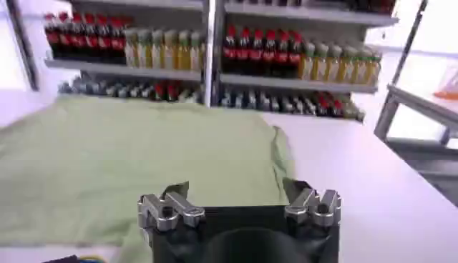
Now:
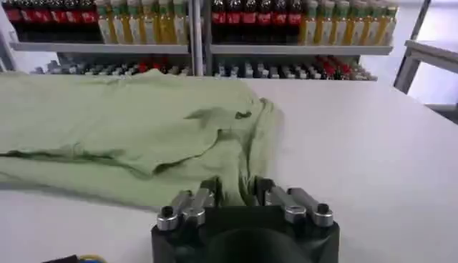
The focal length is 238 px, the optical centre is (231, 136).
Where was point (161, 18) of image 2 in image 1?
[179, 49]
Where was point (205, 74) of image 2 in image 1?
[212, 99]
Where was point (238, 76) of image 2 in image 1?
[242, 103]
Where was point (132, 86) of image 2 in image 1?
[164, 109]
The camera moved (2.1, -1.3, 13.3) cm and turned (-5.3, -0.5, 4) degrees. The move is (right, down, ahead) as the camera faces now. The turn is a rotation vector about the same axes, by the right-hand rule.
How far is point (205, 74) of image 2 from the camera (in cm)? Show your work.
Match in image 1: (212, 99)
Lens distortion: small
With the camera's turn undone = (212, 99) rotated by (5.3, 0.5, -4) degrees = (210, 77)
Disparity in x = 210 − 205 = 5 px, too small to triangulate
Depth by eye ≈ 117.7 cm
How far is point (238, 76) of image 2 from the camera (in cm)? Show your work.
Match in image 1: (242, 103)
Lens distortion: small
With the camera's turn undone = (242, 103) rotated by (5.3, 0.5, -4) degrees = (241, 79)
Disparity in x = 241 − 238 = 3 px, too small to triangulate
Depth by eye ≈ 128.5 cm
